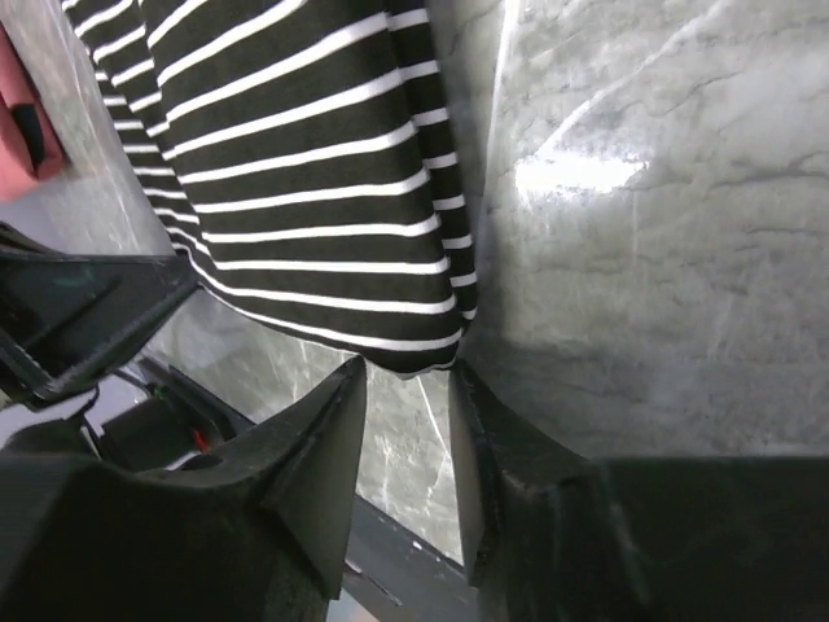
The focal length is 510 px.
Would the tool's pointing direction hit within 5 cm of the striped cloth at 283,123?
Nope.
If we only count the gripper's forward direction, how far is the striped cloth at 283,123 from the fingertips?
About 2.9 cm.
